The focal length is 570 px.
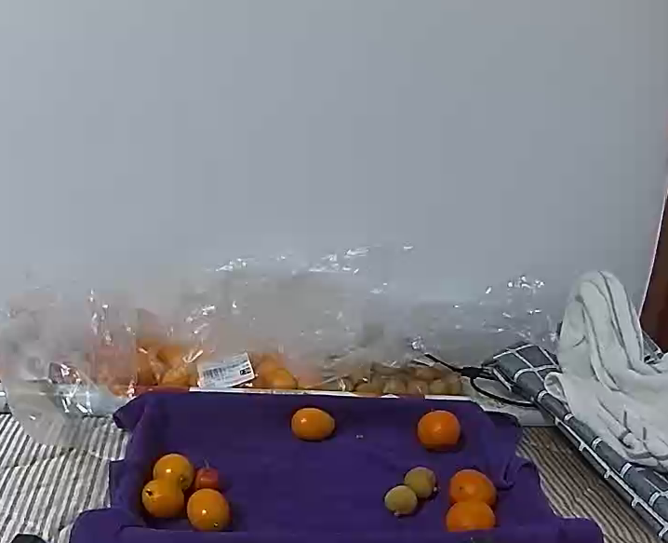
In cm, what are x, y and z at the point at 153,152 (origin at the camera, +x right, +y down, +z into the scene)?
(-19.5, -13.8, 60.7)

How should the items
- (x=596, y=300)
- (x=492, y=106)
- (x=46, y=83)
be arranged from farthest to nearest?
(x=492, y=106)
(x=596, y=300)
(x=46, y=83)

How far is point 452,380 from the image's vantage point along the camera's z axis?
65.6 cm

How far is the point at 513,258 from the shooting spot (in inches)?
28.91

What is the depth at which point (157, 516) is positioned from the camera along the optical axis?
38.2cm

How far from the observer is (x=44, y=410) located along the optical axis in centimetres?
50.5

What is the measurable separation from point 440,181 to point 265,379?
1.035 ft

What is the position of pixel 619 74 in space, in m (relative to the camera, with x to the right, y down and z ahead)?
(0.391, -0.283, 0.685)

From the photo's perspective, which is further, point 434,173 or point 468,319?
point 434,173

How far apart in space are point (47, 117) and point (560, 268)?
671 millimetres

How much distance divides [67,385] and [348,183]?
0.381 metres

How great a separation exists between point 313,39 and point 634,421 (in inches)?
20.36

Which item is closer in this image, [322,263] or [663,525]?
[663,525]

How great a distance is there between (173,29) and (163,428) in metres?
0.420

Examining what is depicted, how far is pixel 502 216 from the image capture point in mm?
714

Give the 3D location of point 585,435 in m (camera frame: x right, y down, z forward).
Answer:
(0.258, 0.152, 0.522)

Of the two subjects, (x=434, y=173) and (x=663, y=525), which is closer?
(x=663, y=525)

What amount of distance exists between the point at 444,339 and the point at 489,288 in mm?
141

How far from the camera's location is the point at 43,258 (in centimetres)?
61.5

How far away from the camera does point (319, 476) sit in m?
0.472

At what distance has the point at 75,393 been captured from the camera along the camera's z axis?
0.513m

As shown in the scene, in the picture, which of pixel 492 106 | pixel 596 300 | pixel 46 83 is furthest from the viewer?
pixel 492 106

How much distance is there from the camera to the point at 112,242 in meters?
0.627
